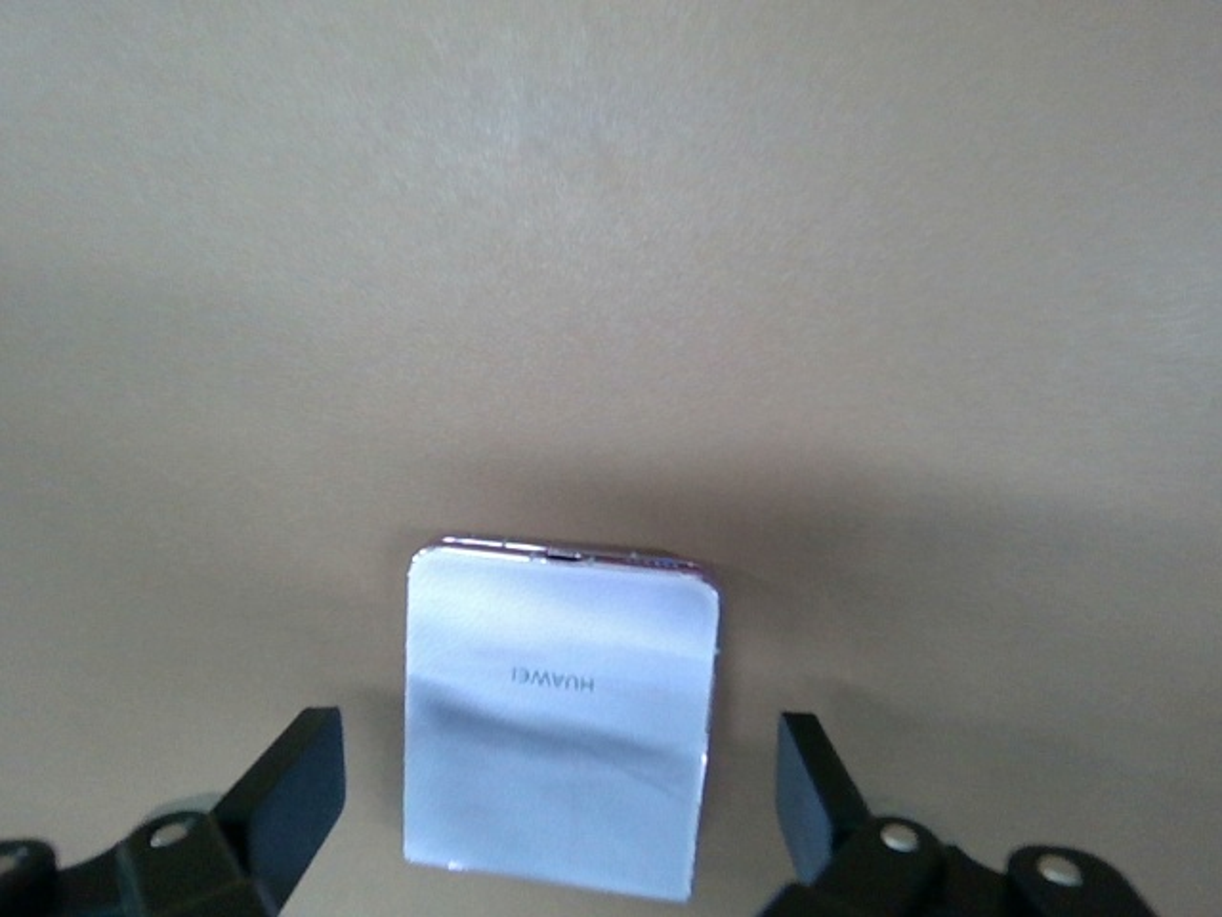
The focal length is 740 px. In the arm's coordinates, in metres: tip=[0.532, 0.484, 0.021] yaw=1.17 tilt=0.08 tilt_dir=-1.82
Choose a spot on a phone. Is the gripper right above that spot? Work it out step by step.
Phone: pixel (562, 660)
Going straight down, the gripper lands at: (572, 710)
Gap right in the picture ≈ -0.002 m
Gap up in the picture ≈ 0.013 m
Picture right, in the arm's axes = (cos(yaw), sin(yaw)) = (cos(1.17), sin(1.17)) = (0.390, 0.921)
Picture up, in the arm's axes = (-sin(yaw), cos(yaw)) = (-0.921, 0.390)
Move = gap right · picture right + gap up · picture up = -0.002 · (0.390, 0.921) + 0.013 · (-0.921, 0.390) = (-0.013, 0.003) m
Goal = tip + move = (0.532, 0.484) + (-0.013, 0.003) = (0.519, 0.487) m
Distance to move = √((-0.013)² + 0.003²) = 0.013 m
Lined up (within 0.02 m)? 0.013 < 0.02, so yes
